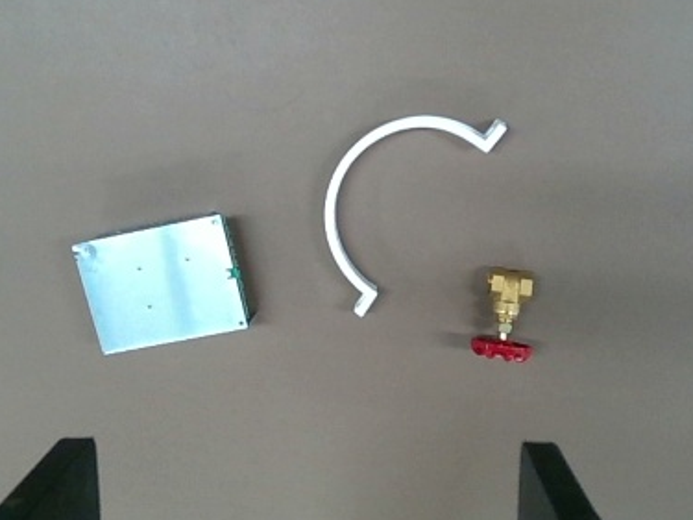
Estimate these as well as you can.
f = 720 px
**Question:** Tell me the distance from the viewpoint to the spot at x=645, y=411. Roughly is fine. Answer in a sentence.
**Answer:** Looking through the camera, the spot at x=645, y=411 is about 64 centimeters away.

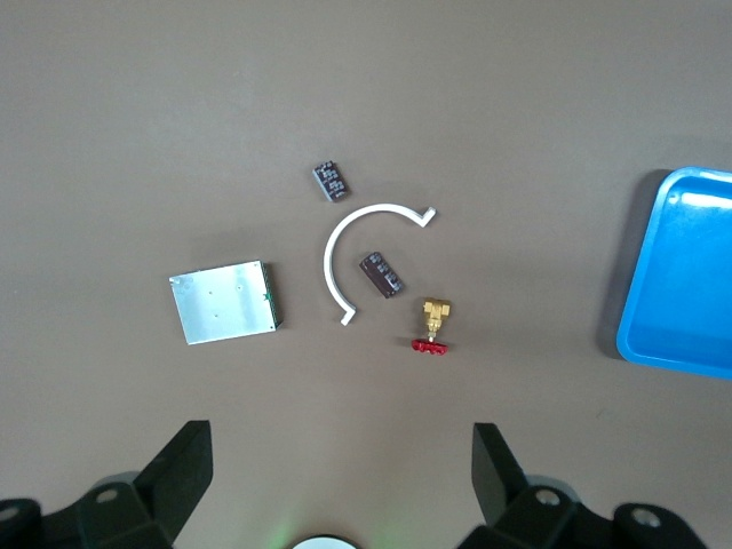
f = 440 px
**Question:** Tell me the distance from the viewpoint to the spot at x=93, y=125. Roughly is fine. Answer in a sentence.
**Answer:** Looking through the camera, the spot at x=93, y=125 is about 60 centimeters away.

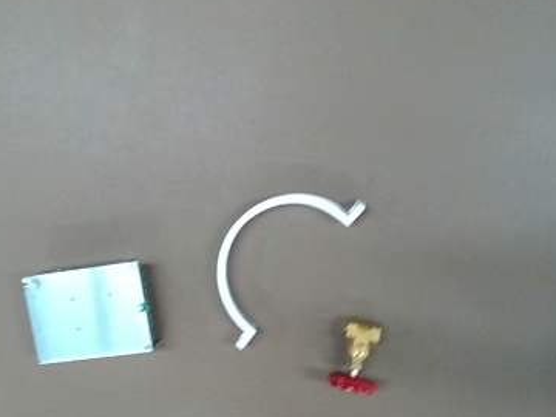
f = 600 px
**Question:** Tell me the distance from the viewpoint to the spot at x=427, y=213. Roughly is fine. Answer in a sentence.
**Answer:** Looking through the camera, the spot at x=427, y=213 is about 64 centimeters away.

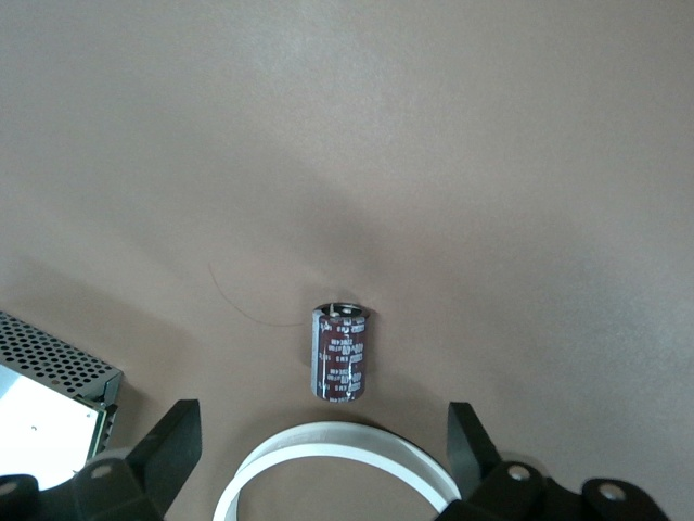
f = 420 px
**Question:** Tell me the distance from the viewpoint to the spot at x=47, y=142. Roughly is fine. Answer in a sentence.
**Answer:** Looking through the camera, the spot at x=47, y=142 is about 25 centimeters away.

